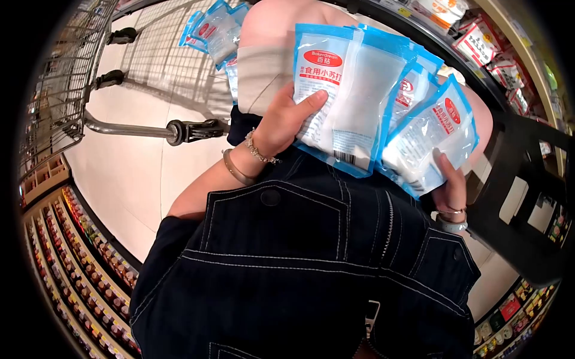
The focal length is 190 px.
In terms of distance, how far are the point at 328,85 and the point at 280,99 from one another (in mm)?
60

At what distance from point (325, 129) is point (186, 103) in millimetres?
527

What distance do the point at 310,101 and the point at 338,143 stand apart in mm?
62

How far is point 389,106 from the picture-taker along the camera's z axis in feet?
0.65

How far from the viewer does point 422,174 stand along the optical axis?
23.7cm

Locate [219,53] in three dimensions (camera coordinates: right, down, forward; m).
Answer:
(-0.207, -0.322, 0.361)

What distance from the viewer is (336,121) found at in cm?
19.7

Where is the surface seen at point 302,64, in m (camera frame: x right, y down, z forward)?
(0.003, -0.132, 0.186)

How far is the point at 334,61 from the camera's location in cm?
17.5

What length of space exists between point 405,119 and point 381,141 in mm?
51

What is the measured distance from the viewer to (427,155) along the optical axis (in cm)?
22.7

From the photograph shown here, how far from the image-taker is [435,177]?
0.23m

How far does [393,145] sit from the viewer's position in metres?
0.23

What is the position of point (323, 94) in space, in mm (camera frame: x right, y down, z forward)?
(29, -99, 202)

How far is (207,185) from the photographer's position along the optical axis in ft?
0.76

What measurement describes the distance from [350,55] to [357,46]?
13mm

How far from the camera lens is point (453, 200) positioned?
0.21 m

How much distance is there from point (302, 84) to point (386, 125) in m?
0.12
